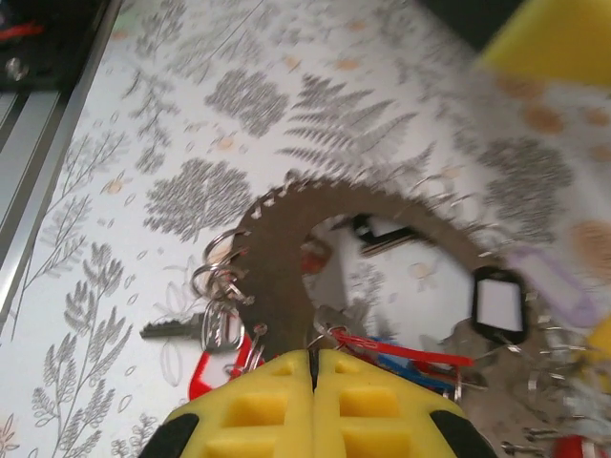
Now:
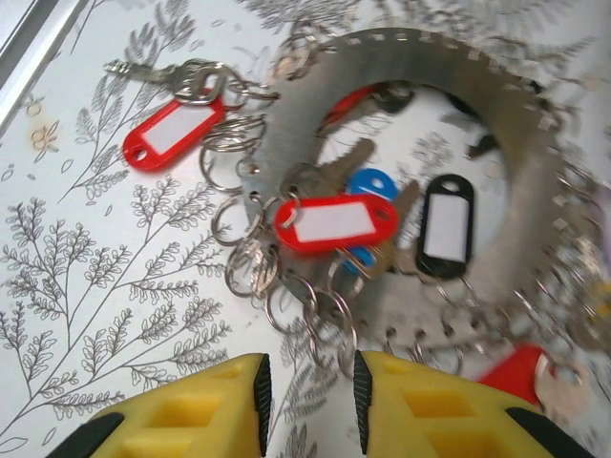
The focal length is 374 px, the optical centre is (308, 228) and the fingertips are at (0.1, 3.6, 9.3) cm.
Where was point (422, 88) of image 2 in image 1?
[333, 234]
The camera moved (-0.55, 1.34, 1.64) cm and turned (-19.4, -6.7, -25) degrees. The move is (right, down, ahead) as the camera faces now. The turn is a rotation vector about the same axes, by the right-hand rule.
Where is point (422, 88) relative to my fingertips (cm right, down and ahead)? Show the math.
Same point in image 1: (333, 234)
Lens distortion: small
With the camera's turn undone = (333, 234) rotated by (19.4, 6.7, 25) degrees = (402, 127)
Shift in y = 127 - 88 = 39 px
Pixels from centre = 127 - 228 = -101 px
Depth = (focal length * move down - pixels from centre * move ahead) / shift = (374 * 1.34 - (-101) * 1.64) / 39 = (501.16 - (-165.64)) / 39 = 666.8 / 39 = 17.1 cm
Right of the camera = (x - centre x) * depth / focal length = (422 - 308) * 17.1 / 374 = 5.2 cm
Down from the camera = (y - centre y) * depth / focal length = (88 - 228) * 17.1 / 374 = -6.4 cm
From the fingertips = (right, down, depth) - fingertips = (5.2, -6.4, 17.1) - (0.1, 3.6, 9.3) = (5.1, -10.0, 7.8) cm
Between the fingers? no
